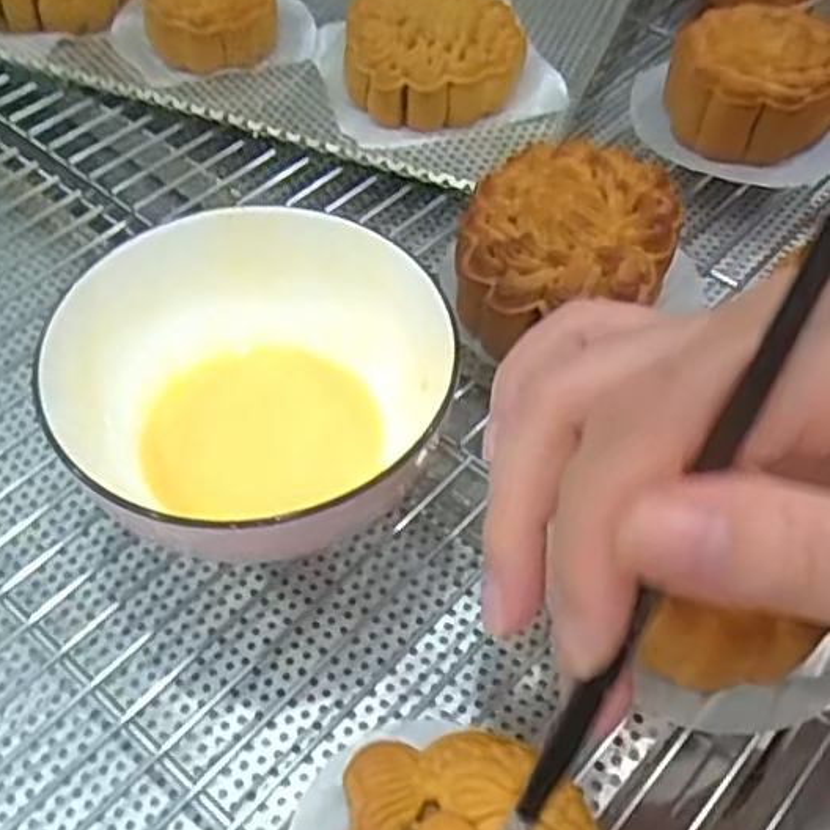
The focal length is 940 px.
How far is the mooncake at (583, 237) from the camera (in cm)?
33.9
